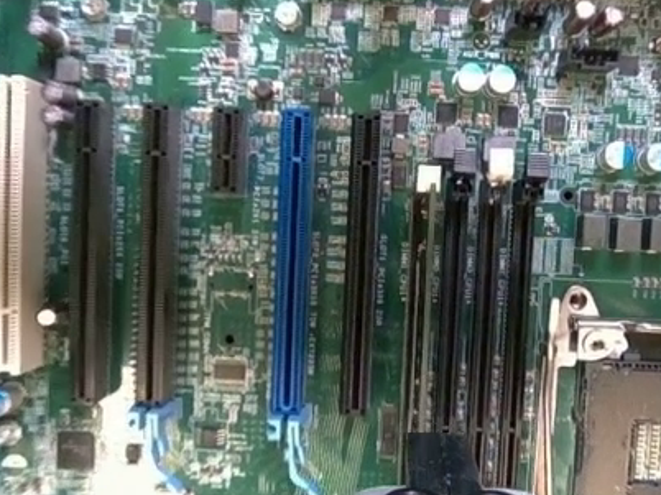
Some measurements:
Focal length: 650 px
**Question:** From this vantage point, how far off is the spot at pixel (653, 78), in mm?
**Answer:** 191mm or so.

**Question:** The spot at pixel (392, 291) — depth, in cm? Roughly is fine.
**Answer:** It's about 20cm away.

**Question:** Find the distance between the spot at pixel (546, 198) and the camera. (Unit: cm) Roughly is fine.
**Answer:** I'd say 19cm.

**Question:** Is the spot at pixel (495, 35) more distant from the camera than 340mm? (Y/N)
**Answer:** N

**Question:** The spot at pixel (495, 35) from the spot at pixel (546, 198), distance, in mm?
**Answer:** My estimate is 52mm.

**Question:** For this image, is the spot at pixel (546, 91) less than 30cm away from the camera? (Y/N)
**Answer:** Y

